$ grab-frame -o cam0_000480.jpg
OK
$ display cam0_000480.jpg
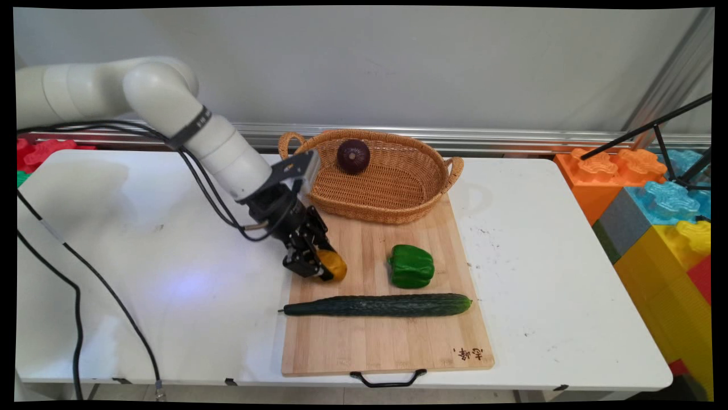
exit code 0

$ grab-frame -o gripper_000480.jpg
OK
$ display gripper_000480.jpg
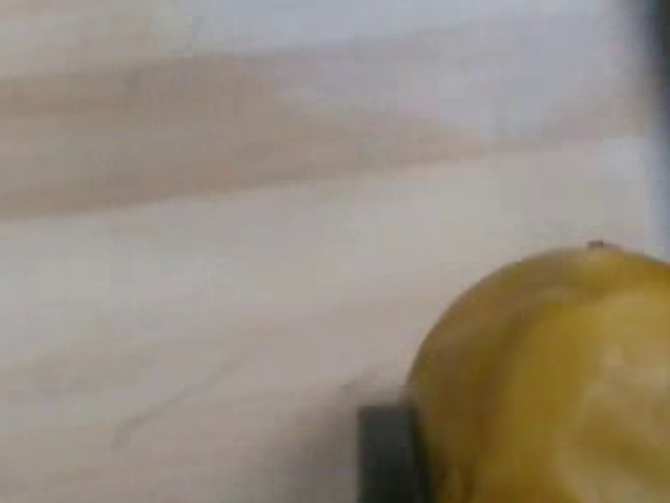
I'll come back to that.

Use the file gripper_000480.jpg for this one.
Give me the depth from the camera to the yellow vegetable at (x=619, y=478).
About 158 mm.

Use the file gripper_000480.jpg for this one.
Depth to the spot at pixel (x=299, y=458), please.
About 251 mm.

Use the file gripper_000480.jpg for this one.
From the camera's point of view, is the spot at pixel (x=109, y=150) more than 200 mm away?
Yes.

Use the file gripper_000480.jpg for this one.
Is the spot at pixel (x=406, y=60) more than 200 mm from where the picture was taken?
Yes.

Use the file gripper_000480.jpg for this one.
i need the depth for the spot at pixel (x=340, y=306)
About 259 mm.

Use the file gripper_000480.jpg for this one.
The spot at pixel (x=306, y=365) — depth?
About 255 mm.

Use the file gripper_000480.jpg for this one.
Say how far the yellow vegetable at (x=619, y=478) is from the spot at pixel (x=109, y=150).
About 129 mm.

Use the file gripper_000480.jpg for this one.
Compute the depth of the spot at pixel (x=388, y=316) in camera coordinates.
About 259 mm.

